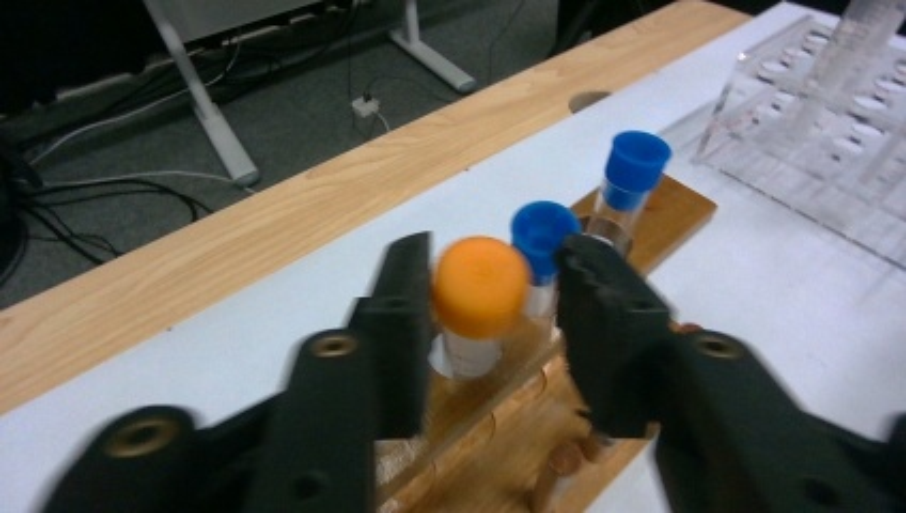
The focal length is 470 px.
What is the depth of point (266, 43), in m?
1.773
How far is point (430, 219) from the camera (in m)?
0.285
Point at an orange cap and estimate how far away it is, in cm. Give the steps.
Location: (481, 276)
Edges: (467, 337), (491, 237)
Apparent size = sqrt((491 - 467)^2 + (337 - 237)^2) = 103 px
Physical size: about 2.1 cm
Depth = focal length * physical size / apparent size = 470 * 2.1 / 103 = 9.6 cm
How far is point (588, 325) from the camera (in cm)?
7.7
